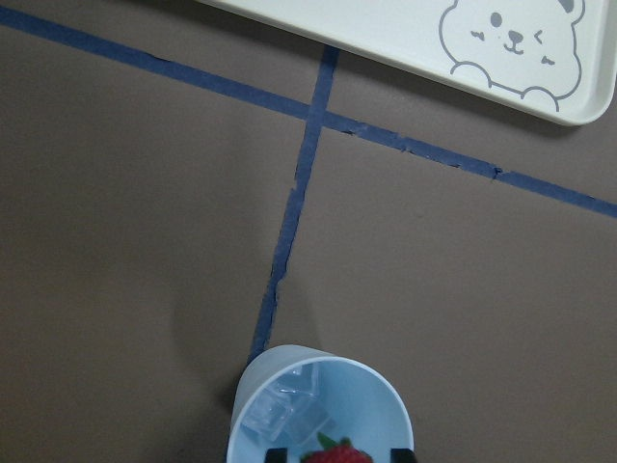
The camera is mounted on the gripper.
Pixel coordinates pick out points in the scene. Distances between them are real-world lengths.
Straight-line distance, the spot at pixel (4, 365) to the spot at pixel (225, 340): 11.0 centimeters.
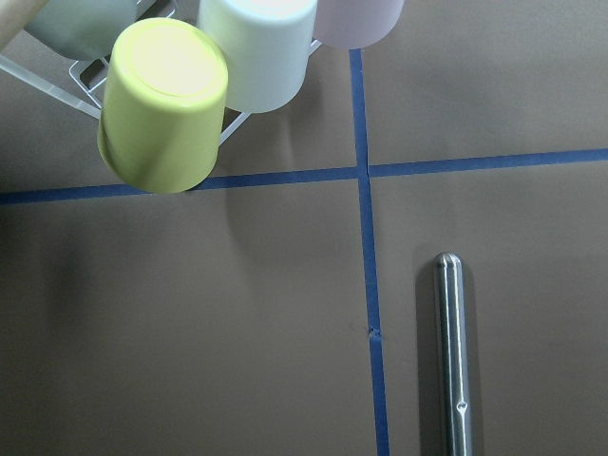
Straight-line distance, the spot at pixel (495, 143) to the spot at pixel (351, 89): 12.6 centimeters.
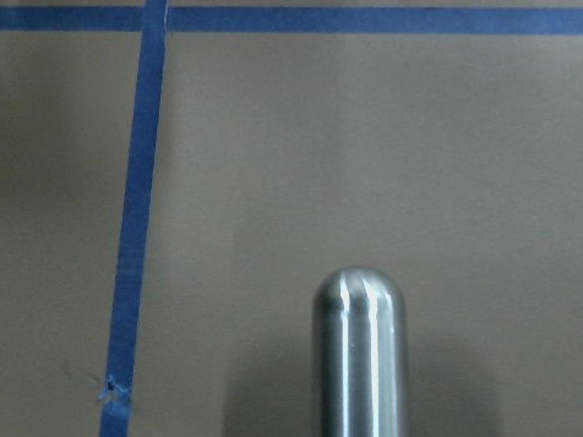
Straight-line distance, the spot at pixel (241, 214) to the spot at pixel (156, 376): 6.1 centimeters.
